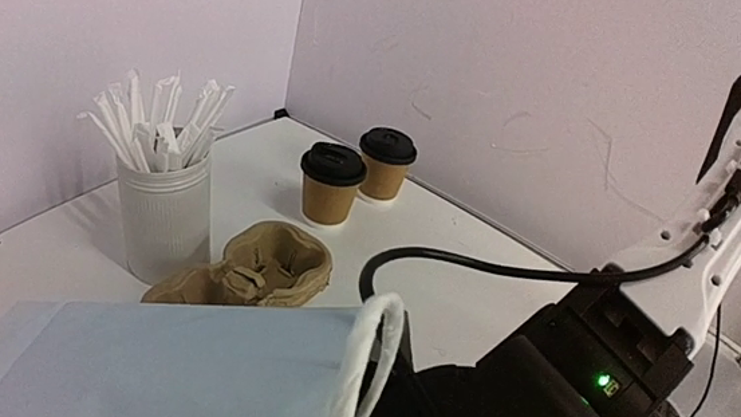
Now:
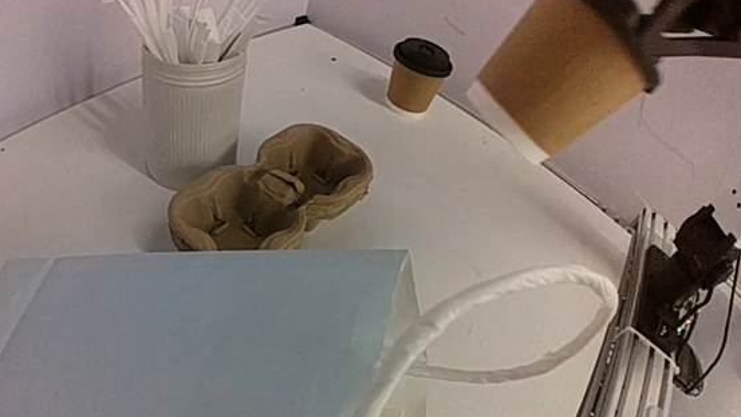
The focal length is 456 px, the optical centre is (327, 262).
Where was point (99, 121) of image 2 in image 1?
[87, 218]
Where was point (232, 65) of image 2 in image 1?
[196, 170]
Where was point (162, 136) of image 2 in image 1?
[138, 236]
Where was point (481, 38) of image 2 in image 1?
[447, 120]
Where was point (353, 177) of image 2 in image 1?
[312, 271]
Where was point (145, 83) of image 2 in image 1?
[120, 189]
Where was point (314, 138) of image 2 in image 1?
[278, 235]
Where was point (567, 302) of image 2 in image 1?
hidden
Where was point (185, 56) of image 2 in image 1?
[153, 165]
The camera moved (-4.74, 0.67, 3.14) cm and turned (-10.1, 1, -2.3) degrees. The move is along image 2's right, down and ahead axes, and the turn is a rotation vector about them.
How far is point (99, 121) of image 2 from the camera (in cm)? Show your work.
Same point in image 1: (87, 218)
Lens distortion: too large to triangulate
Depth by eye ≈ 51.2 cm
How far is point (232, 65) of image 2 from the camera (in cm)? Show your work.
Same point in image 1: (196, 170)
Lens distortion: too large to triangulate
Depth by eye ≈ 37.6 cm
